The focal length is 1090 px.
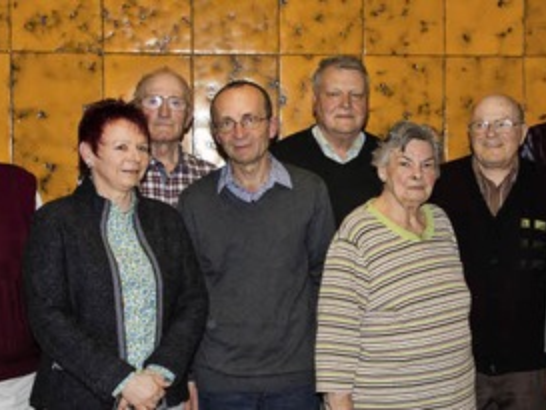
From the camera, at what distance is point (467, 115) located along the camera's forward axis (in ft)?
15.8

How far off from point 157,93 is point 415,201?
1.13 m

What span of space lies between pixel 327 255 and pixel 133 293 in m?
0.57

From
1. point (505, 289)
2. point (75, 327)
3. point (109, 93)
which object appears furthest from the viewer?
point (109, 93)

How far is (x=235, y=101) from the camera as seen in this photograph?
3.20m

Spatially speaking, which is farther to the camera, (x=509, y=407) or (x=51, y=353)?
(x=509, y=407)

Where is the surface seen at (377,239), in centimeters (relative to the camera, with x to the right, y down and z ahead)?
(28, 9, 297)

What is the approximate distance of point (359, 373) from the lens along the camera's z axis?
296cm

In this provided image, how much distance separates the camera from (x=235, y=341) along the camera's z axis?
121 inches

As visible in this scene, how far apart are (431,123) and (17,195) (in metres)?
2.12

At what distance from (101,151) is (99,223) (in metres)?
0.18

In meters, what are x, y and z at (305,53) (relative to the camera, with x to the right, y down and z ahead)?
(0.14, -0.66, 4.73)

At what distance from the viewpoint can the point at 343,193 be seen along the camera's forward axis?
3601 mm

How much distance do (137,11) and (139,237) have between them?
2040 millimetres

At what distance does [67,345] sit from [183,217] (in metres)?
0.57

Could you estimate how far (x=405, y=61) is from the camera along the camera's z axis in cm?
477

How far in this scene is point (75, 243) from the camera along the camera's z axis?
9.15 ft

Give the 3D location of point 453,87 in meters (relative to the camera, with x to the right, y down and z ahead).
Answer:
(0.80, -0.52, 4.79)

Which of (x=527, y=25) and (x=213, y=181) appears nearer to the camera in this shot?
(x=213, y=181)

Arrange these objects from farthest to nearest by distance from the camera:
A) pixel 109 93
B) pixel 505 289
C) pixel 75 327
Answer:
pixel 109 93
pixel 505 289
pixel 75 327

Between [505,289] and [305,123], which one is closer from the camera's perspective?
[505,289]

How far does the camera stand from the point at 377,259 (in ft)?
9.70

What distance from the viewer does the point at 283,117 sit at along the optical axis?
4.75 meters
